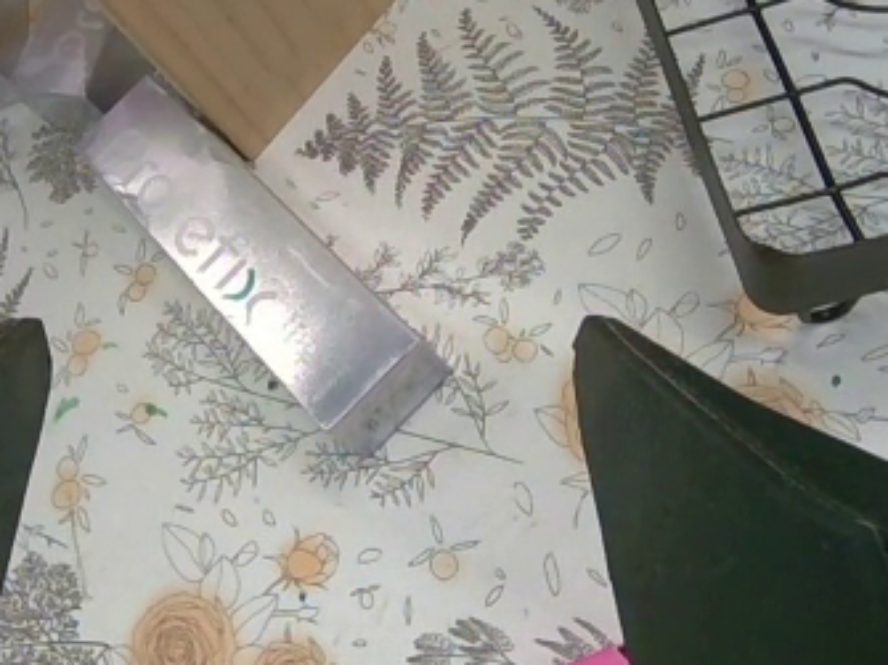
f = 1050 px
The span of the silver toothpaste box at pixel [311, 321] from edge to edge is 4.2 cm.
